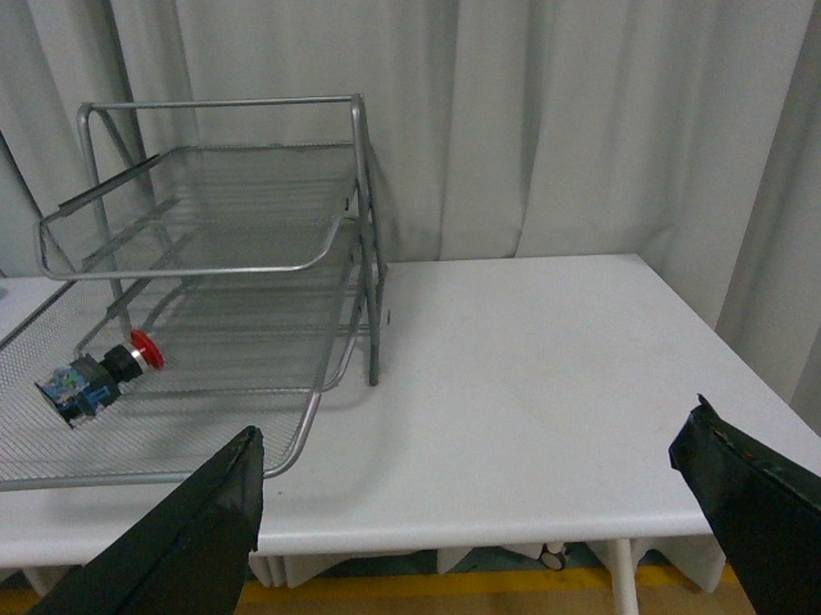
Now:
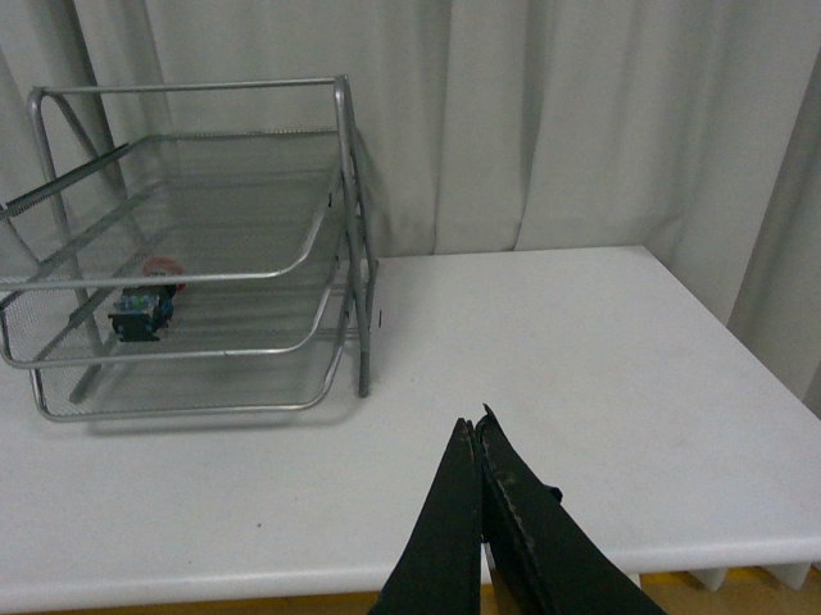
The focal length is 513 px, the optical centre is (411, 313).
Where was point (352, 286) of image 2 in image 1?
[364, 285]
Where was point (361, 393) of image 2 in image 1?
[371, 382]
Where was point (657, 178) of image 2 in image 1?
[648, 190]
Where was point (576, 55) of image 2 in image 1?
[571, 76]
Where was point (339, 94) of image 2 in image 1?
[355, 110]
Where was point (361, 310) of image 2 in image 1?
[372, 307]
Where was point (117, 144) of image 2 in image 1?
[149, 154]
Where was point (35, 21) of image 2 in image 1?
[82, 44]
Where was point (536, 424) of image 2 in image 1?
[532, 410]
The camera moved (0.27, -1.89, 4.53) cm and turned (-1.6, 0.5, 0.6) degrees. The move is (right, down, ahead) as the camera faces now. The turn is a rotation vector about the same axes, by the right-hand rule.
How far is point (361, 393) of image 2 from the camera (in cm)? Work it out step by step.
In image 1: (371, 382)
Lens distortion: small
With the camera's turn undone = (371, 382) rotated by (1.6, -0.5, -0.6) degrees = (367, 368)
Disparity in y = 368 - 393 = -25 px
Pixels from centre = 368 - 313 = 55 px
Depth = (focal length · move down - pixels from centre · move ahead) / disparity = (513 · (-1.89) - 55 · 4.53) / (-25) = (-969.57 - 249.15) / (-25) = -1218.72 / (-25) = 48.7 cm
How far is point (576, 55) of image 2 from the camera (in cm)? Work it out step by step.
In image 1: (571, 76)
Lens distortion: small
With the camera's turn undone = (571, 76) rotated by (1.6, -0.5, -0.6) degrees = (566, 57)
Disparity in x = 566 - 576 = -10 px
Pixels from centre = 566 - 411 = 155 px
Depth = (focal length · move right - pixels from centre · move ahead) / disparity = (513 · 0.27 - 155 · 4.53) / (-10) = (138.51 - 702.15) / (-10) = -563.64 / (-10) = 56.4 cm
